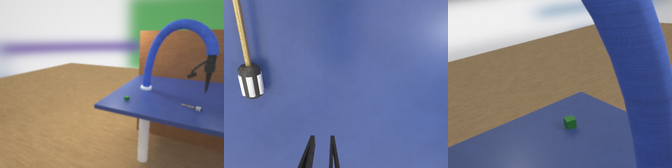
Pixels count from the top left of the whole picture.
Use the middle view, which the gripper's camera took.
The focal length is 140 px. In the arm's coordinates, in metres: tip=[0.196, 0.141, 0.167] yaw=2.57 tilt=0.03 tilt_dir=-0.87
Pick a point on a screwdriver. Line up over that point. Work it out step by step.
Screwdriver: at (248, 69)
Spot straight below the gripper: (330, 84)
Offset right in the image ≈ -0.089 m
Offset up in the image ≈ 0.027 m
Image right, in the arm's axes = (cos(yaw), sin(yaw)) = (cos(2.57), sin(2.57)) = (-0.841, 0.541)
Image up, in the arm's axes = (-sin(yaw), cos(yaw)) = (-0.541, -0.841)
Move = offset right * image right + offset up * image up = -0.089 * (-0.841, 0.541) + 0.027 * (-0.541, -0.841) = (0.060, -0.071) m
Target = tip + move = (0.196, 0.141) + (0.060, -0.071) = (0.256, 0.070) m
Distance to move = sqrt(0.060^2 + (-0.071)^2) = 0.093 m
Lined up to begin with (within 0.02 m)? 0.093 >= 0.02, so no
